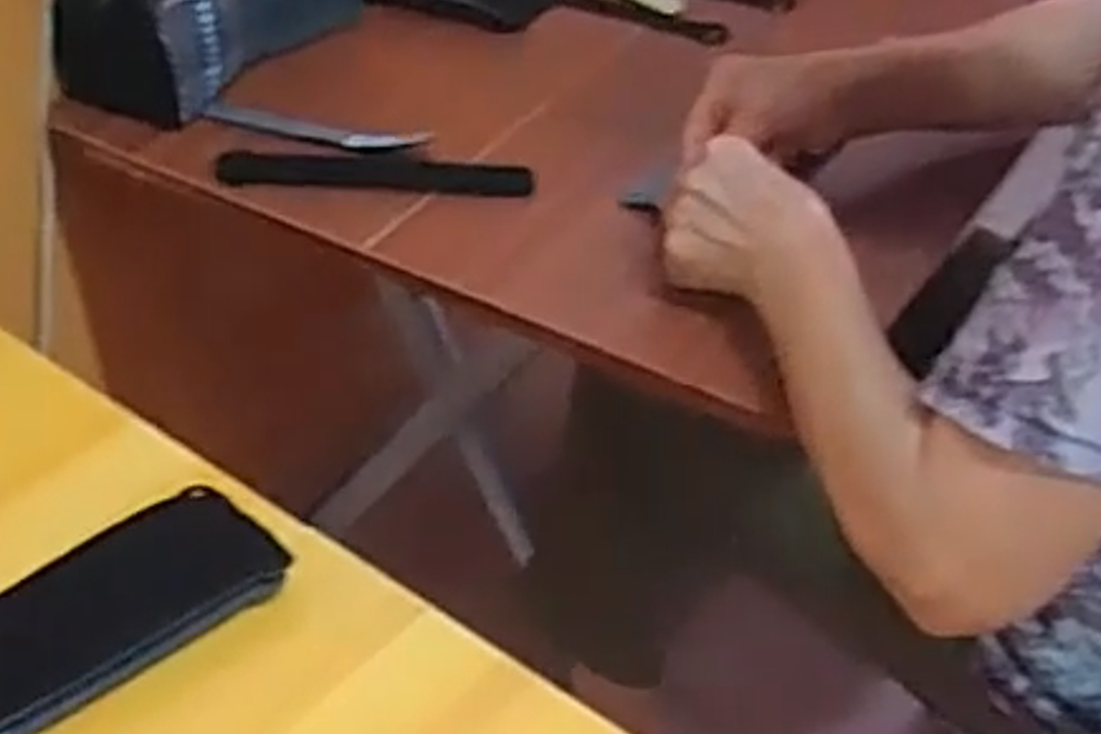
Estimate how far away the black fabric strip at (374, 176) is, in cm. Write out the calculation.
Endpoints: (214, 165), (535, 178)
Physical span ~ 20.6 cm
Apparent span = sqrt((535 - 214)**2 + (178 - 165)**2) = 321 px
Focal length ~ 1420 px
Distance = focal length * physical span / apparent span = 1420 * 20.6 / 321 = 91.1 cm
